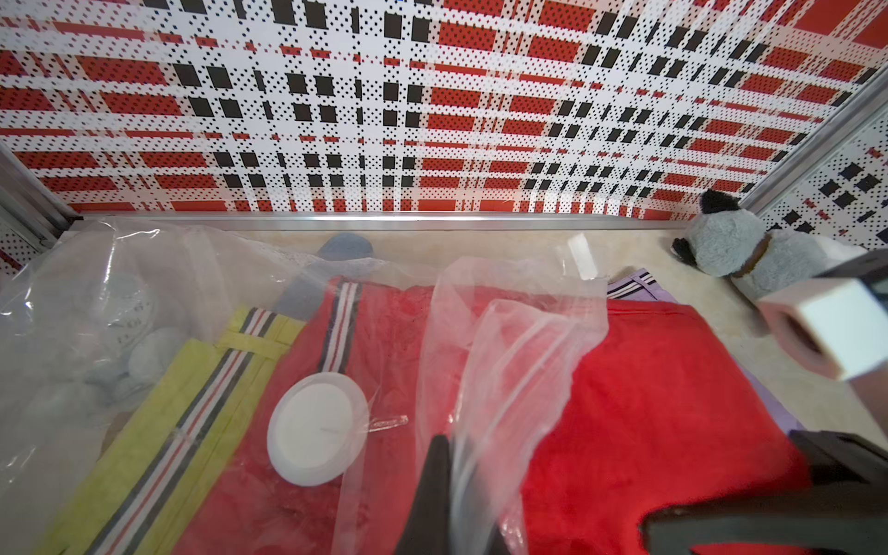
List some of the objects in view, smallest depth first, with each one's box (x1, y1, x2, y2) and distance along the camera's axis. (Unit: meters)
purple cloth garment: [607, 269, 804, 433], 0.487 m
gray plush toy: [672, 190, 866, 301], 0.510 m

